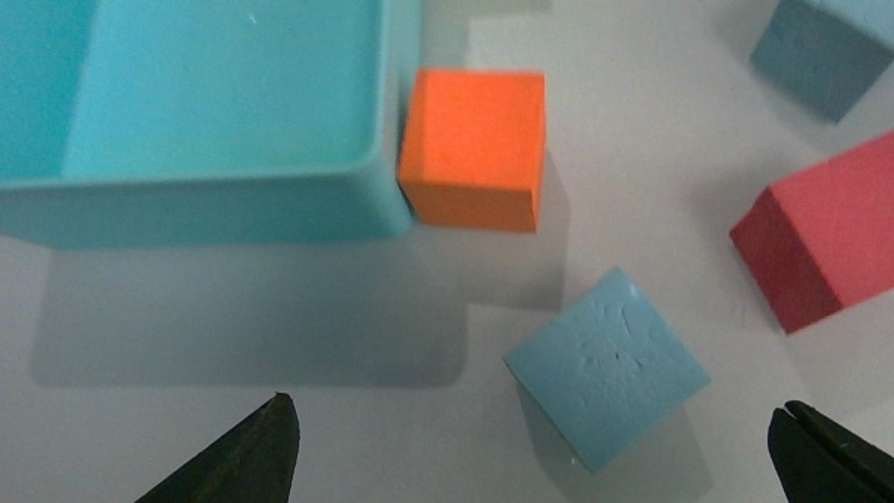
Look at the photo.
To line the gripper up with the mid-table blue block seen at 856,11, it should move 16.1 cm to the right and 4.7 cm up.
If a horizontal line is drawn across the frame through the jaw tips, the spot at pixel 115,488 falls below it.
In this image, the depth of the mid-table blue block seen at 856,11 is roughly 26.1 cm.
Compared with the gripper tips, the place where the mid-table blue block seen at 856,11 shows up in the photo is higher.
